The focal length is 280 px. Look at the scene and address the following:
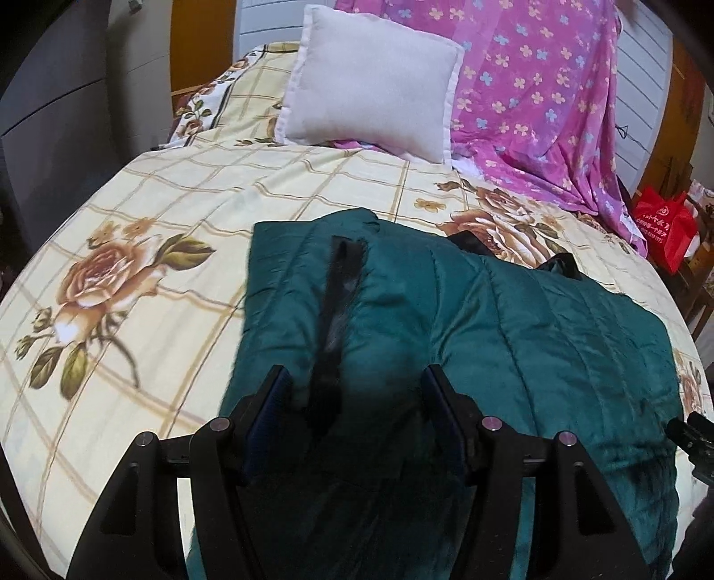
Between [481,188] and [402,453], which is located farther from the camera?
[481,188]

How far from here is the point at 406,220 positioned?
331 mm

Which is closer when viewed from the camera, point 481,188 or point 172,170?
point 172,170

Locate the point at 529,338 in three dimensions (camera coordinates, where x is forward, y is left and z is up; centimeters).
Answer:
(13.0, -9.5, -2.1)

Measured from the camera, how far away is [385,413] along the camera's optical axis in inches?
4.17

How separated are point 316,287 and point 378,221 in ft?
0.38

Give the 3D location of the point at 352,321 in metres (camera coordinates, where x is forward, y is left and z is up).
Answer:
(0.118, 0.002, -0.009)

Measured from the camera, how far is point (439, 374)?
10.1 centimetres

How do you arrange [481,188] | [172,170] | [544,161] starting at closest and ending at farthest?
[172,170] → [481,188] → [544,161]

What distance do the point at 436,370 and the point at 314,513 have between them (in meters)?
0.09

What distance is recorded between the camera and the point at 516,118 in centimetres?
59.8

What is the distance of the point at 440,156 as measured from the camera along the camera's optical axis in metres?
0.58

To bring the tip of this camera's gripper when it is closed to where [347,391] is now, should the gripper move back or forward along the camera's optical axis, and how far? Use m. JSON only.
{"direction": "back", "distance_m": 0.025}

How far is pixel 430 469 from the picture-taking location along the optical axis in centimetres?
10.8

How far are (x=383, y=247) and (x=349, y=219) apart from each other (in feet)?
0.34

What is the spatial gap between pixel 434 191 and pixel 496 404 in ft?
1.23

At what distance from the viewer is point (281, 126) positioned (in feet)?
1.67

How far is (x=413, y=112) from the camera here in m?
0.50

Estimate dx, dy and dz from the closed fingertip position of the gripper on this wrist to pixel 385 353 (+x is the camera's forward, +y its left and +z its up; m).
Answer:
(-0.017, -0.012, 0.012)

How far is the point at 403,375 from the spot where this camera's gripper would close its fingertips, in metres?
0.03

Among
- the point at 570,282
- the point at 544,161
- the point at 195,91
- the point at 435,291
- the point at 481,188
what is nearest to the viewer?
the point at 435,291

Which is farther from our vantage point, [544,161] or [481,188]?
[544,161]

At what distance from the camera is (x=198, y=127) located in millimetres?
549

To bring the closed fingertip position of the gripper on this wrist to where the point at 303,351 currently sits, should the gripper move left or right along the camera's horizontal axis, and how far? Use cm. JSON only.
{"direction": "left", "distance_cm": 2.8}

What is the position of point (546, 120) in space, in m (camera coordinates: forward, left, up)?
(0.550, -0.579, 0.548)

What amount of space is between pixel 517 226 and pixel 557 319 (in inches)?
11.63

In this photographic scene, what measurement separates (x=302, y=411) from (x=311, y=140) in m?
0.59
